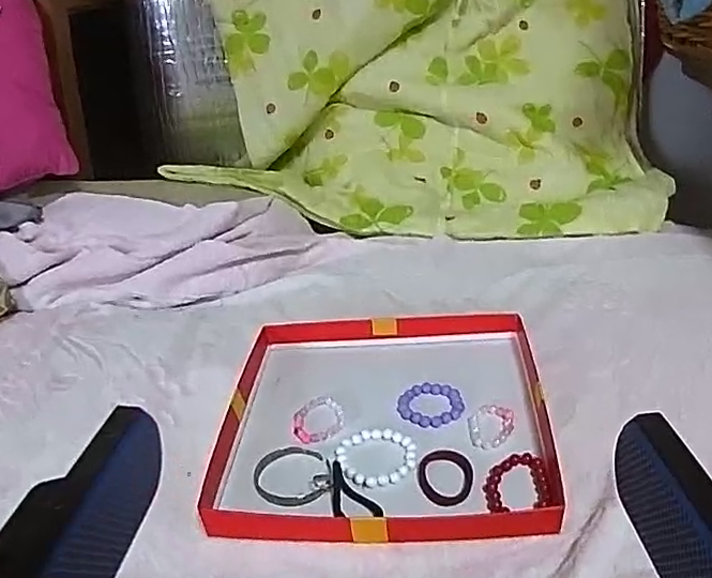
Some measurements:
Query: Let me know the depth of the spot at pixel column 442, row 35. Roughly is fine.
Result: approx. 108 cm
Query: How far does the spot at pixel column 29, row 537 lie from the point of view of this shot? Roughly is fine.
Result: approx. 8 cm
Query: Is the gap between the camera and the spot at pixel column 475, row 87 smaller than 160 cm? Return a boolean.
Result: true
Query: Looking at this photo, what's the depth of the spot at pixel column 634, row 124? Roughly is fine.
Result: approx. 108 cm
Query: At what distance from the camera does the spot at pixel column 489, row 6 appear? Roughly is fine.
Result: approx. 105 cm
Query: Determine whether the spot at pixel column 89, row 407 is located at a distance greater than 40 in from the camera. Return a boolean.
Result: false
